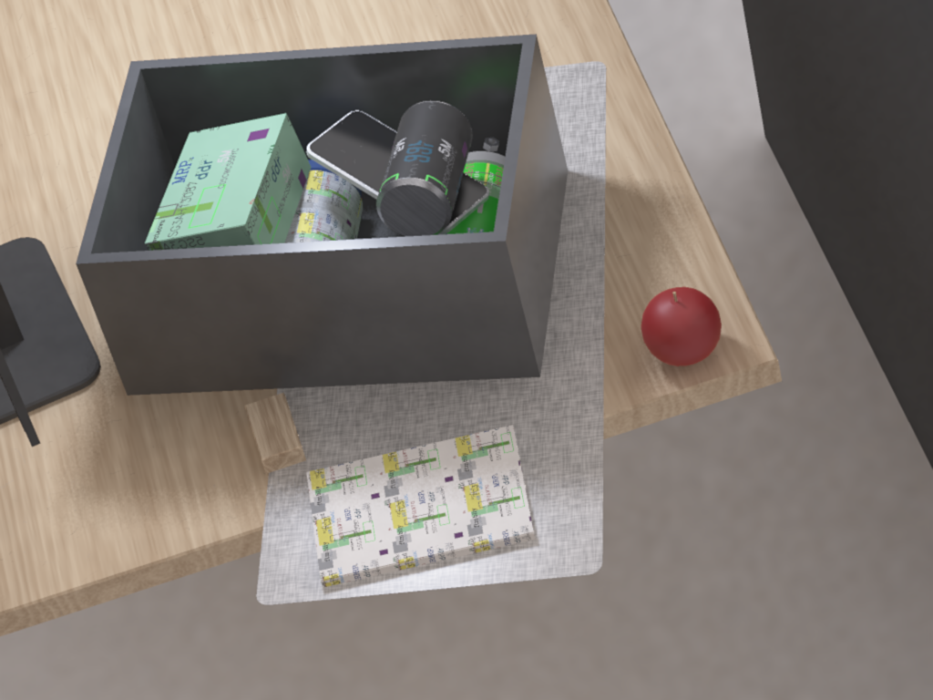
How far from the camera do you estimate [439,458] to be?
2800mm

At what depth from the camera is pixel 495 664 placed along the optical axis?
12.629ft

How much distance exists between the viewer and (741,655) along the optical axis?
3789 millimetres

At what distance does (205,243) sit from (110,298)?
96mm

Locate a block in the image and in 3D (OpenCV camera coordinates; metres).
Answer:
(275,433), at (-0.167, 0.073, 2.842)

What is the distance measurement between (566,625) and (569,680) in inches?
3.24

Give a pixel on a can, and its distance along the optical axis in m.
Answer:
[425,169], 2.806 m

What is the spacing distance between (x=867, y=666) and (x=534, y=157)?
43.17 inches

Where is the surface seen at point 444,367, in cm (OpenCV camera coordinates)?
(-2.0, 1.6, 286.1)

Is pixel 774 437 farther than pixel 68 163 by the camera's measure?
Yes

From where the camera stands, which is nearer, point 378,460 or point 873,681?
point 378,460

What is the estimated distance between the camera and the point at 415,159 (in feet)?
9.237

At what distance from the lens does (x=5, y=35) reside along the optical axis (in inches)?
131.05

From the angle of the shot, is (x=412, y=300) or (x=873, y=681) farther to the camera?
(x=873, y=681)

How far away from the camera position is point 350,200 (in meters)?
2.969

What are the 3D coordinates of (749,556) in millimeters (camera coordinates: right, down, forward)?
(338, 246, 3889)

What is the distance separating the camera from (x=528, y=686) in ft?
12.524

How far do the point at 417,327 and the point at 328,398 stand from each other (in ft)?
0.387

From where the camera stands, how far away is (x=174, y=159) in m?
3.063
